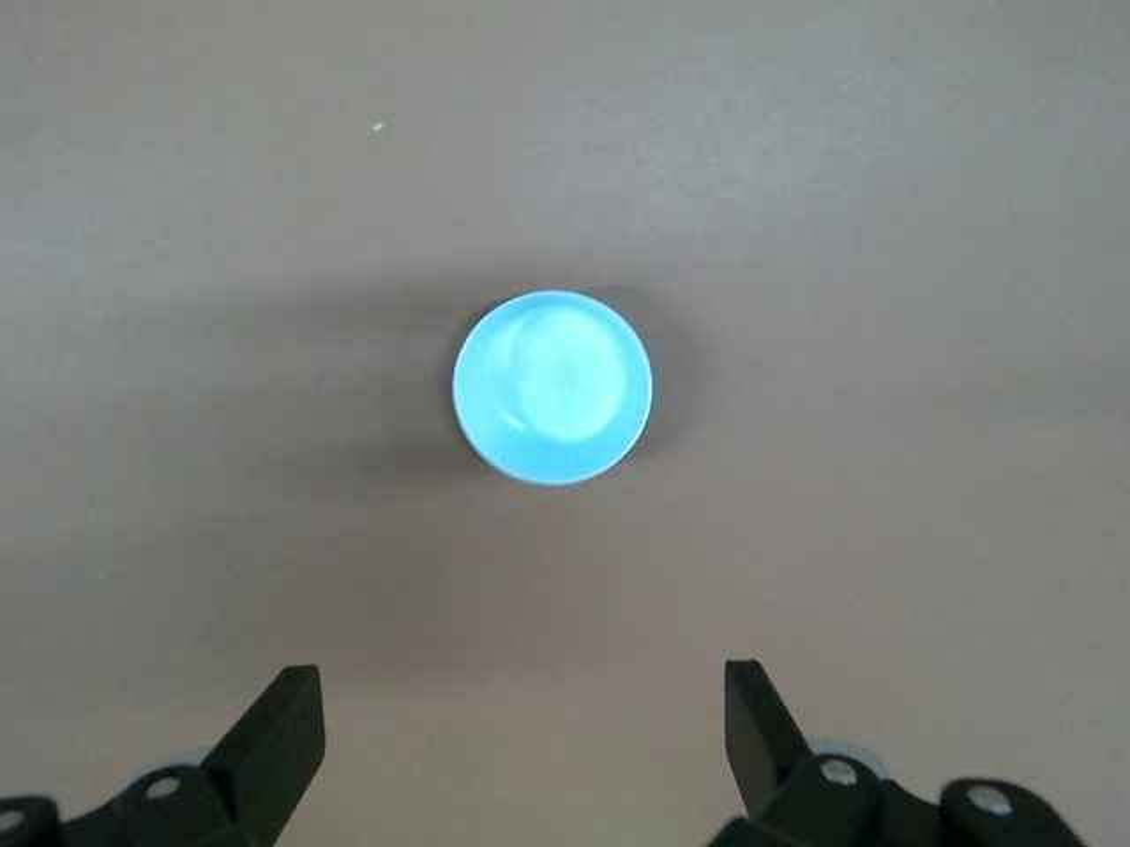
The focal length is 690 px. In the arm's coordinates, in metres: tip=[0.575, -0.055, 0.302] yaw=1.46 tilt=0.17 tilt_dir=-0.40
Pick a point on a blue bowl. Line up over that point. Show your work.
Blue bowl: pixel (551, 387)
Where the gripper would land: (570, 390)
Gap right in the picture ~ -0.012 m
Gap up in the picture ~ 0.002 m
Picture right, in the arm's axes = (cos(yaw), sin(yaw)) = (cos(1.46), sin(1.46)) = (0.111, 0.994)
Picture up, in the arm's axes = (-sin(yaw), cos(yaw)) = (-0.994, 0.111)
Move = gap right * picture right + gap up * picture up = -0.012 * (0.111, 0.994) + 0.002 * (-0.994, 0.111) = (-0.003, -0.012) m
New position = tip + move = (0.575, -0.055) + (-0.003, -0.012) = (0.572, -0.067) m
Distance to move = sqrt((-0.003)**2 + (-0.012)**2) = 0.012 m
Lined up already (within 0.02 m)? 0.012 < 0.02, so yes
